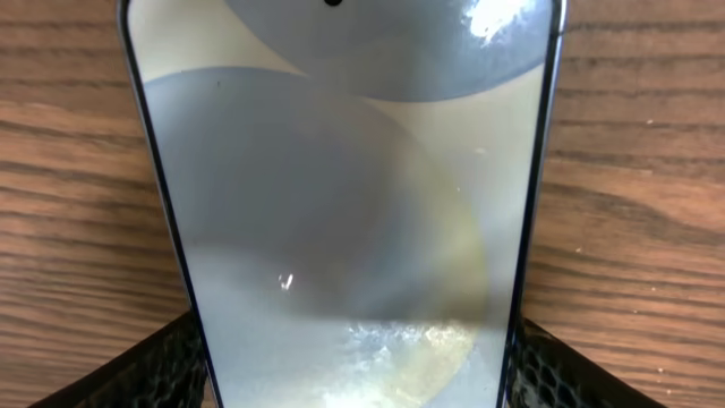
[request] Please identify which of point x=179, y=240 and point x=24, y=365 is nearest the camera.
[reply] point x=179, y=240
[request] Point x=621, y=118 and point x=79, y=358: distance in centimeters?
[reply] 14.8
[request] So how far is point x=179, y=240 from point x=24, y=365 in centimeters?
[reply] 7.2
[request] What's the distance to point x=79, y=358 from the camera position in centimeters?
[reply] 10.2
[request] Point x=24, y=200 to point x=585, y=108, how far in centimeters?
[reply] 12.5
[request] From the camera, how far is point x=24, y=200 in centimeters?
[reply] 8.4
